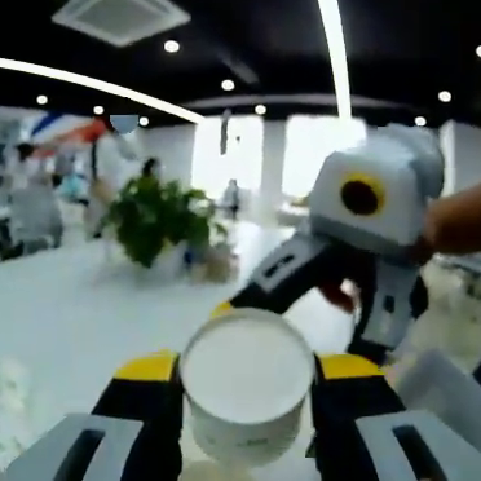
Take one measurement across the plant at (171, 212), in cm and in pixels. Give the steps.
Real size ~ 29.2 cm
Opposite edges: (118, 239), (206, 195)
Apparent size = sqrt((206 - 118)**2 + (239 - 195)**2) = 98 px
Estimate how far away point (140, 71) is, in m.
3.608
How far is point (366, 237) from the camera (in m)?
0.161
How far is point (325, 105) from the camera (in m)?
4.764
